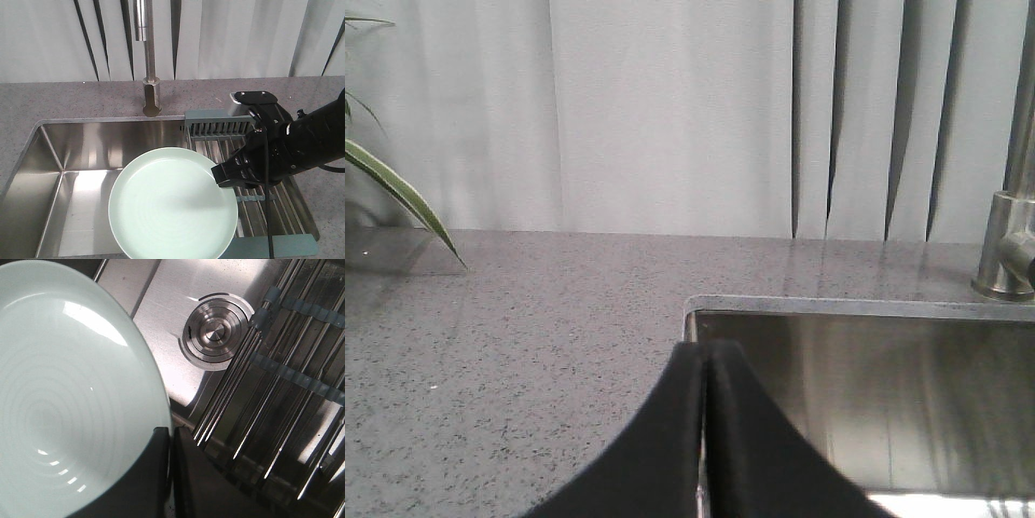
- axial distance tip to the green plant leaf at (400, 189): 345 millimeters.
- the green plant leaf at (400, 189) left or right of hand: Left.
